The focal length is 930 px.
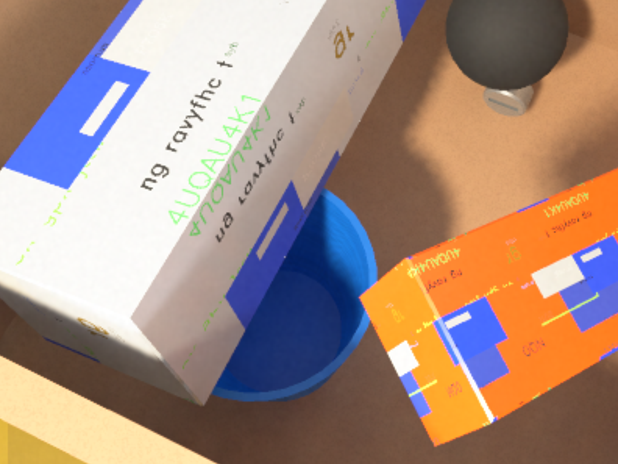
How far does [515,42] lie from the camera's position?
393 mm

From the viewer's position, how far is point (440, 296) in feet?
0.785

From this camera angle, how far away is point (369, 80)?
1.192 ft

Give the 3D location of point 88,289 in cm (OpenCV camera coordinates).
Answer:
(-6.2, 1.6, 26.9)

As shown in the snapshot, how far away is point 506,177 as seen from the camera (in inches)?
17.59

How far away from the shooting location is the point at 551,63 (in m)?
0.406

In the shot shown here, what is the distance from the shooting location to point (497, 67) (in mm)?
402

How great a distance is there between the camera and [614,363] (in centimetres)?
41.3

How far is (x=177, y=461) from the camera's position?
9.77 inches

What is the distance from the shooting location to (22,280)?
27.8 cm
